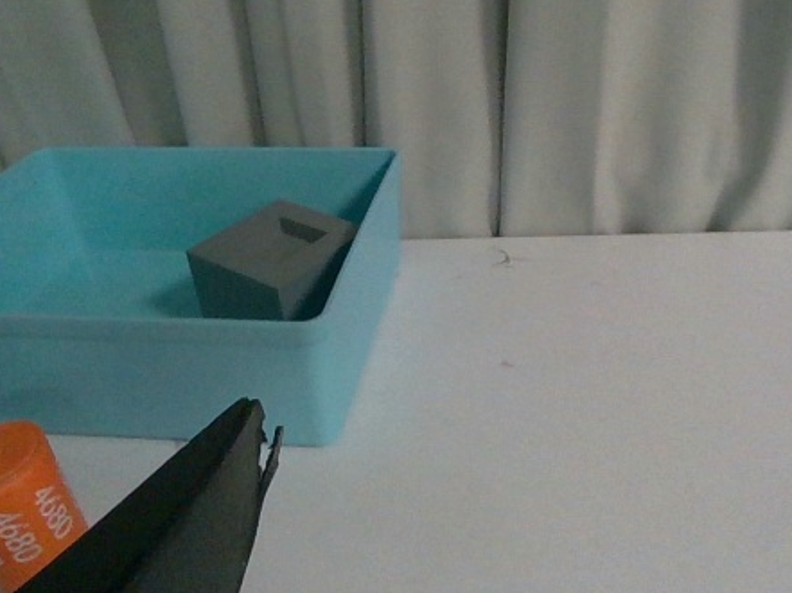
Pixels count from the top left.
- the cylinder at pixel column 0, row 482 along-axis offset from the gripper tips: 147 mm
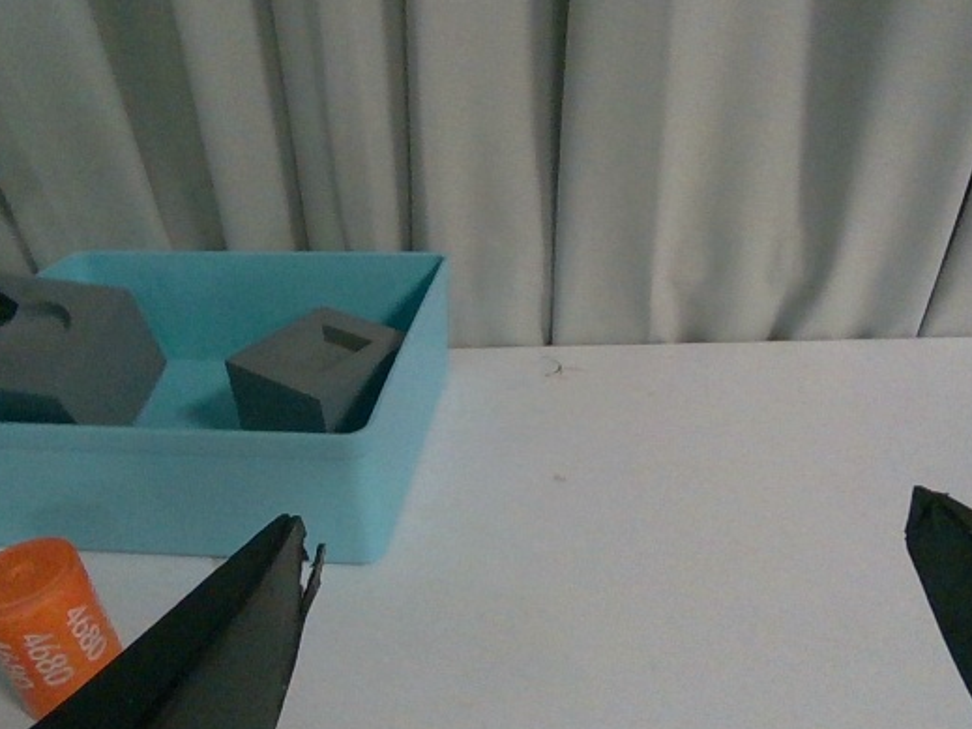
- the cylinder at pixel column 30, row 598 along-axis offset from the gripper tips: 148 mm
